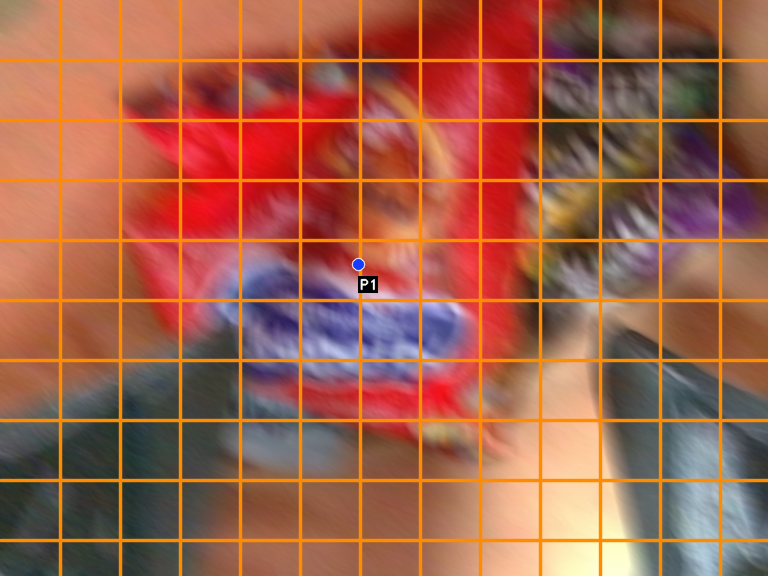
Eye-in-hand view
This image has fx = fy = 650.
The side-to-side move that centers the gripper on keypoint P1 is 2.9 cm to the left.
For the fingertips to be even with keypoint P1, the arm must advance 7.0 cm.
